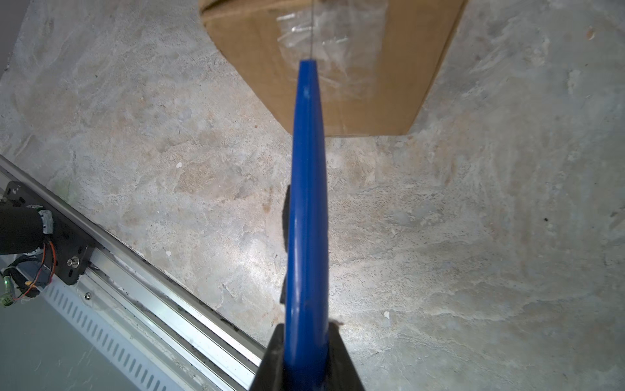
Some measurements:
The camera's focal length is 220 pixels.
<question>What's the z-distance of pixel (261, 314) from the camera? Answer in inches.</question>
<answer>10 in</answer>
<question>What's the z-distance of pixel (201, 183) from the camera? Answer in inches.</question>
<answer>11 in</answer>
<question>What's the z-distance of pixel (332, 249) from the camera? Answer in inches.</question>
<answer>10 in</answer>
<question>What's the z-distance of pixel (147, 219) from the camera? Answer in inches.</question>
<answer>12 in</answer>
